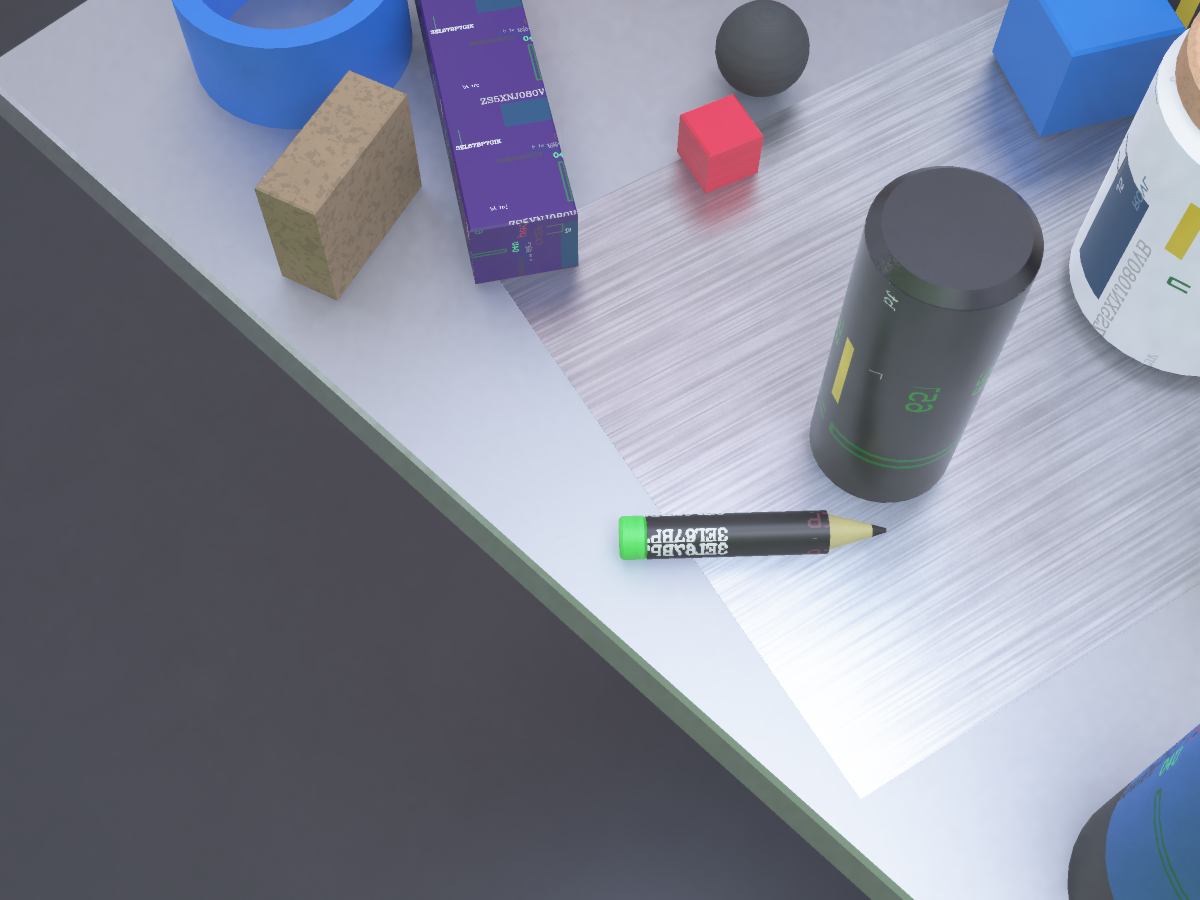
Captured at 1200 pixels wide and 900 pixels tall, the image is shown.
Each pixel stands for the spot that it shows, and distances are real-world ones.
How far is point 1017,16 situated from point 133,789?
111.4 cm

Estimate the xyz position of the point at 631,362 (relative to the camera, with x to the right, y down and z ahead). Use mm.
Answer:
(12, -34, 564)

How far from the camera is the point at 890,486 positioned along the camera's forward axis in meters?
0.520

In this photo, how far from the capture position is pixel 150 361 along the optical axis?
161.3cm

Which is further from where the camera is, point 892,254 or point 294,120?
point 294,120

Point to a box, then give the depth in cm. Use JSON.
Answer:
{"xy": [341, 184], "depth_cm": 53.7}

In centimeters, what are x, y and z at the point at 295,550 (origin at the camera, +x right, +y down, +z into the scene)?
(-31.5, 10.4, 150.5)

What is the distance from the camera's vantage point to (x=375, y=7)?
588 mm

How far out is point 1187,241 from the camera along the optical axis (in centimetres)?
49.9

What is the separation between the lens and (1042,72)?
1.974ft

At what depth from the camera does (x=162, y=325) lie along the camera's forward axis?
5.367 ft

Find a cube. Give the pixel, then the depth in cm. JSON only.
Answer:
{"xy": [1083, 57], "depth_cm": 57.8}

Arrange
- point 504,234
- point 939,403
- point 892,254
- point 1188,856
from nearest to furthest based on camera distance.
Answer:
point 1188,856 → point 892,254 → point 939,403 → point 504,234

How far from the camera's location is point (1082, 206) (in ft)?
1.974

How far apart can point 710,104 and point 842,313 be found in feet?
0.521

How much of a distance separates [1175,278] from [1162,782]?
197mm

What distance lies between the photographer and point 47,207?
1.714m

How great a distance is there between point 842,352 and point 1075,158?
204 mm

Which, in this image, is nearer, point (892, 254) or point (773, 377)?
point (892, 254)
